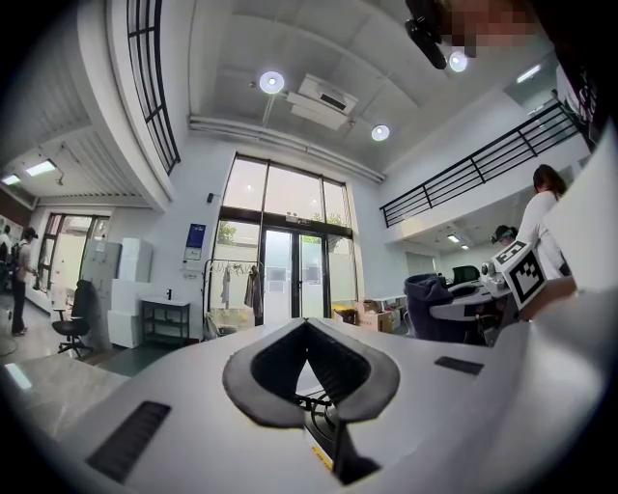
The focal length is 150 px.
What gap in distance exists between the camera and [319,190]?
3931 millimetres

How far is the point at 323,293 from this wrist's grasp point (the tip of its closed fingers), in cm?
329.2

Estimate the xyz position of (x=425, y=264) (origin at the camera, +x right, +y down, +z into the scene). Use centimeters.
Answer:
(494.0, 68.1, 500.0)

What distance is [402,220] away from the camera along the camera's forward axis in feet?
12.268

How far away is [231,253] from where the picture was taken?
2678 mm

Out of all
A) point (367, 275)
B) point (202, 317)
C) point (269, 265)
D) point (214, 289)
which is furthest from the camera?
point (367, 275)

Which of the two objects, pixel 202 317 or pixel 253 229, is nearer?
pixel 202 317

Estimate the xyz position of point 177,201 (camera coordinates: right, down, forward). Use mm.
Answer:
(-2446, -906, 2197)

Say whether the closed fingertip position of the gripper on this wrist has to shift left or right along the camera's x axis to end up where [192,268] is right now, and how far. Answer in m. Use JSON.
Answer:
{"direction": "left", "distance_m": 1.894}

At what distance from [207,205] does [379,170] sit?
5.188 metres

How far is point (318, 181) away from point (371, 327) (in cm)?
395.3

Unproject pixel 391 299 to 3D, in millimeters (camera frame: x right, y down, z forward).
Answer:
(2224, 1323, 3330)

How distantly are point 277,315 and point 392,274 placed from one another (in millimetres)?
3391

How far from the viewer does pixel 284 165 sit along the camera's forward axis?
3.657m

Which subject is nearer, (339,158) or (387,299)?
(387,299)

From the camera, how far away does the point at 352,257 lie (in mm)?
3797

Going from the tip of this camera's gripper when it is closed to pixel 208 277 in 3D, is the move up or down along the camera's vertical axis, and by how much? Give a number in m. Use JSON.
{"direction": "down", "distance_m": 0.453}

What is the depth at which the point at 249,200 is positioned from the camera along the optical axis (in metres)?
3.047

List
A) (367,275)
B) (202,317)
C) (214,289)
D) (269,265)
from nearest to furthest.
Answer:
(202,317) → (214,289) → (269,265) → (367,275)

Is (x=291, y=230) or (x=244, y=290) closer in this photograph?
(x=244, y=290)

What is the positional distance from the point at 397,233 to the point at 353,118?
11.902 ft

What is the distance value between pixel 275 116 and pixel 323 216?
10.517ft

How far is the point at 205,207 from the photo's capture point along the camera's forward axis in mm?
2412

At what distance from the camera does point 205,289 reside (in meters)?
2.124

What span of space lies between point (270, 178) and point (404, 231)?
151.04 inches

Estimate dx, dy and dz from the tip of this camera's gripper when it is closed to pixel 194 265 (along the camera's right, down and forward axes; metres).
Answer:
(-1.870, 0.242, 2.007)

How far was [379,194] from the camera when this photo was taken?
450.7cm
